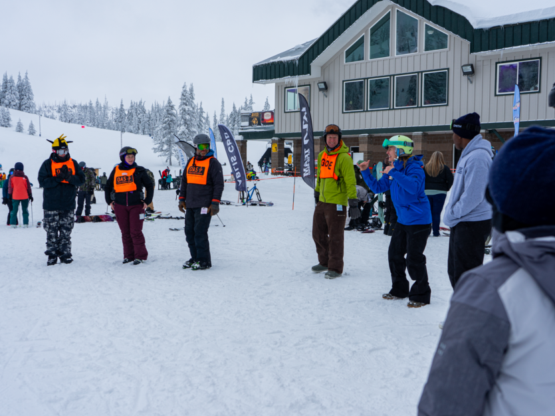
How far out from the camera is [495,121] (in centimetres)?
1778

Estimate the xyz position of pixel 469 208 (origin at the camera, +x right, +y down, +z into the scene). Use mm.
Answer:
(1533, 8, 3541)

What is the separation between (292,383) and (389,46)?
1964cm

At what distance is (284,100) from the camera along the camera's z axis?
930 inches

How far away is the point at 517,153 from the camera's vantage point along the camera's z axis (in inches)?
42.1

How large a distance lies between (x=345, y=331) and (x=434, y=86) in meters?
17.5

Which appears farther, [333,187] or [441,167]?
[441,167]

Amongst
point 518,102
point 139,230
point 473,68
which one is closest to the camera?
point 139,230

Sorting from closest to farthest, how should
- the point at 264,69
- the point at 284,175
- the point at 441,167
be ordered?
the point at 441,167
the point at 264,69
the point at 284,175

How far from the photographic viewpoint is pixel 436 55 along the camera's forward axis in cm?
1884

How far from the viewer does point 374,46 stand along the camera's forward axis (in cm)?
2053

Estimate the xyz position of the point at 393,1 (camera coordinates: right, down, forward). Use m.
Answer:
(5.02, -8.96, 19.30)

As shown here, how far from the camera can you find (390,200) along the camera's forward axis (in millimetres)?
9379

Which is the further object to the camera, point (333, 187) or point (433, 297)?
point (333, 187)

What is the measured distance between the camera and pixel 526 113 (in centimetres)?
1724

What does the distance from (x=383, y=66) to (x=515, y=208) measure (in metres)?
20.6

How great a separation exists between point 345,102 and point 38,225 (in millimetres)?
14646

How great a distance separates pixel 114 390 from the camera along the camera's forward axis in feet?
9.46

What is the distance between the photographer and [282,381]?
9.79ft

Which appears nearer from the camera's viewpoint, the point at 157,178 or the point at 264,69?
the point at 264,69

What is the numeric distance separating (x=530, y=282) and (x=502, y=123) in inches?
746

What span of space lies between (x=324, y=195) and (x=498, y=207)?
4.89 metres

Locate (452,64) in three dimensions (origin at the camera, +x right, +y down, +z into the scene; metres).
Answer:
(7.31, -6.00, 18.51)
